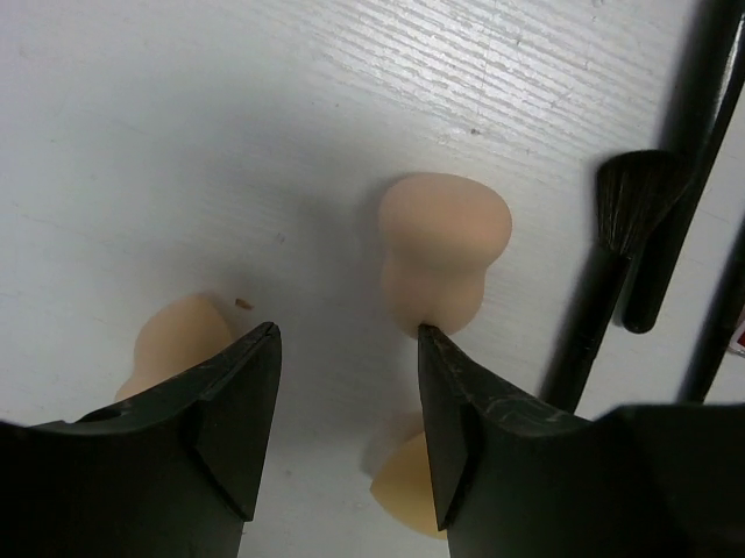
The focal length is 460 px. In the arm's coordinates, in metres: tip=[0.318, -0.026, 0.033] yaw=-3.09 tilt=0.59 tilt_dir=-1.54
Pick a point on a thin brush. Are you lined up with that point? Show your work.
Thin brush: pixel (640, 185)
Where the gripper would land: (349, 311)
Offset right in the image: about 0.089 m
Offset up in the image: about 0.048 m
Image right, in the arm's axes = (cos(yaw), sin(yaw)) = (cos(-3.09), sin(-3.09)) = (-0.999, -0.052)
Image up, in the arm's axes = (-sin(yaw), cos(yaw)) = (0.052, -0.999)
Move = offset right * image right + offset up * image up = 0.089 * (-0.999, -0.052) + 0.048 * (0.052, -0.999) = (-0.086, -0.053) m
Target = tip + move = (0.318, -0.026) + (-0.086, -0.053) = (0.232, -0.079) m
Distance to move = sqrt((-0.086)^2 + (-0.053)^2) = 0.101 m
Lined up (within 0.02 m)? 0.101 >= 0.02, so no
